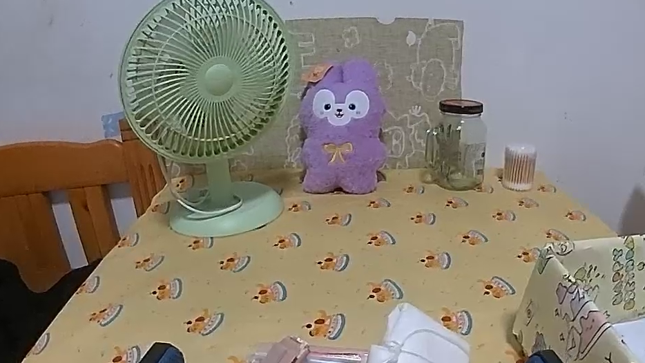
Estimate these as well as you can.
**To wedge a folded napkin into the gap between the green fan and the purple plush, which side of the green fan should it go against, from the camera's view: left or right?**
Right

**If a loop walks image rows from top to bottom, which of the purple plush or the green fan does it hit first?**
The green fan

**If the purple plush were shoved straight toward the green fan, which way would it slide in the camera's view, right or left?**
Left

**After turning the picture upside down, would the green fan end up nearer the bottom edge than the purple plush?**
Yes

